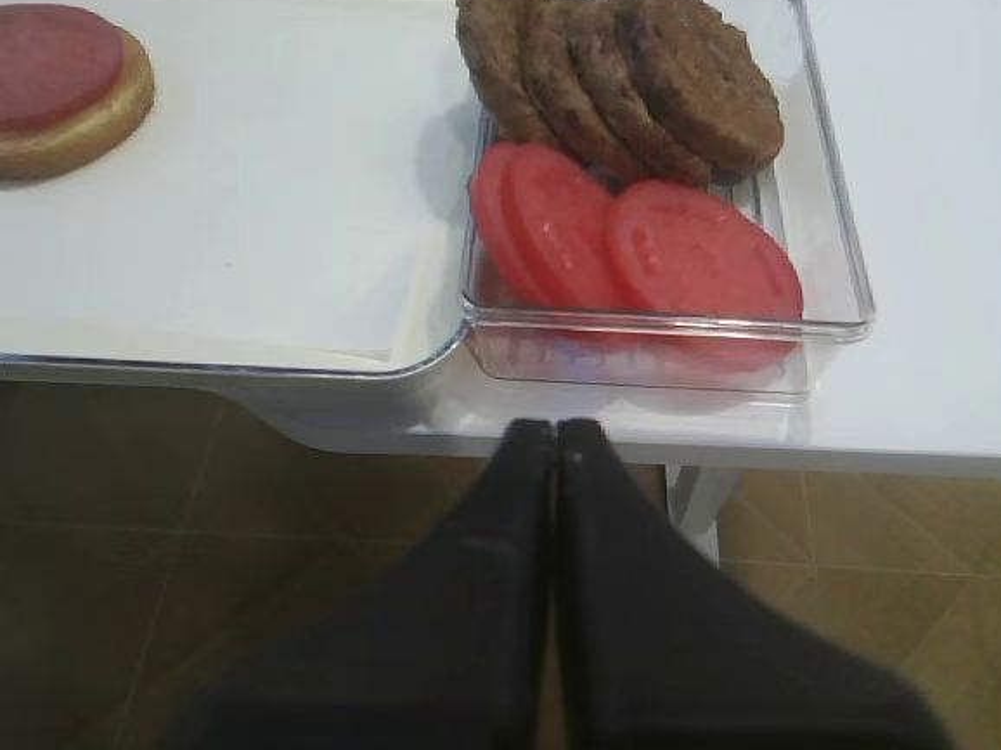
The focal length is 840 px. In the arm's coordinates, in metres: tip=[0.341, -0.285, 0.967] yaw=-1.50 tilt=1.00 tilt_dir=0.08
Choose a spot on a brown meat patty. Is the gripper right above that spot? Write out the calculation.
Brown meat patty: at (548, 70)
Where the gripper would land: (565, 697)
Error right in the image ≈ -0.004 m
Error up in the image ≈ 0.206 m
Image right, in the arm's axes = (cos(yaw), sin(yaw)) = (cos(-1.50), sin(-1.50)) = (0.071, -0.997)
Image up, in the arm's axes = (-sin(yaw), cos(yaw)) = (0.997, 0.071)
Move = error right · image right + error up · image up = -0.004 · (0.071, -0.997) + 0.206 · (0.997, 0.071) = (0.205, 0.019) m
Target = tip + move = (0.341, -0.285) + (0.205, 0.019) = (0.546, -0.266) m
Distance to move = √(0.205² + 0.019²) = 0.206 m
Lined up (within 0.02 m)? 0.206 ≥ 0.02, so no
